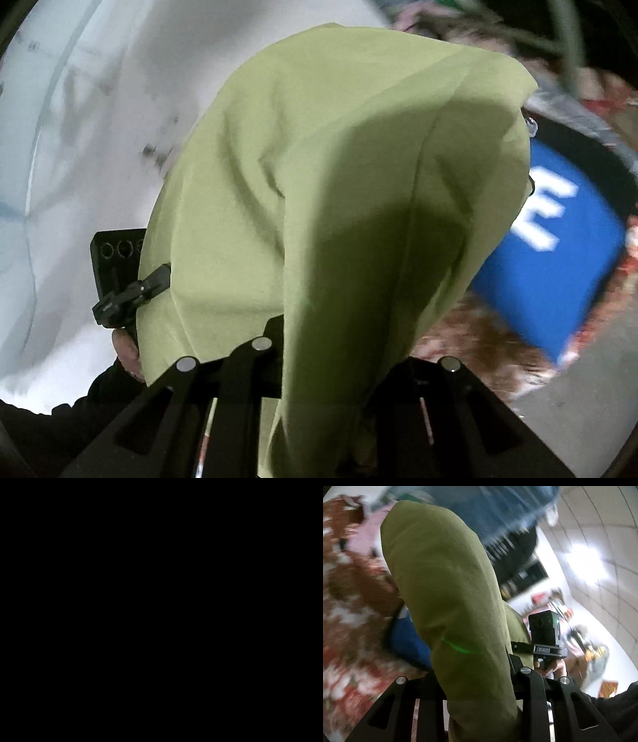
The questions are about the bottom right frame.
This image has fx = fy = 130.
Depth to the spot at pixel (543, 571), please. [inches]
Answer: About 158 in
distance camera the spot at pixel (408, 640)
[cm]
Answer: About 39 cm
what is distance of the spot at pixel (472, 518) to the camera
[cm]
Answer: About 60 cm
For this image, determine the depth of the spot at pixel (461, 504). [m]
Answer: About 0.57 m
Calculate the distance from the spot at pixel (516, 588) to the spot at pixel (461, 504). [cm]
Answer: About 428 cm
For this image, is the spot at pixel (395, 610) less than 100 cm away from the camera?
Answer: Yes
